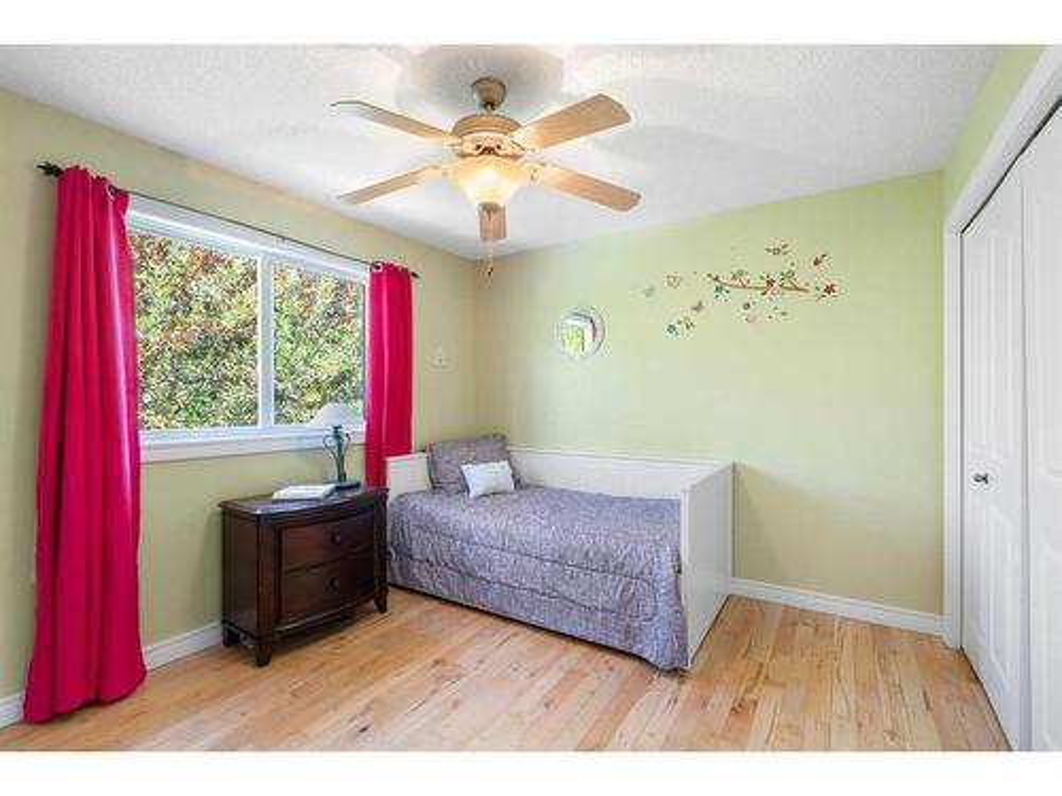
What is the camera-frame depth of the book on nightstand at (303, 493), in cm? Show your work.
Edge pixels: (272, 493), (334, 491)
Real size across the view ~ 29.9 cm
Size in pixels = sqrt((334 - 272)**2 + (493 - 491)**2) = 62 px
Focal length ~ 500 px
Depth = focal length * real size / size in pixels = 500 * 29.9 / 62 = 241.1 cm
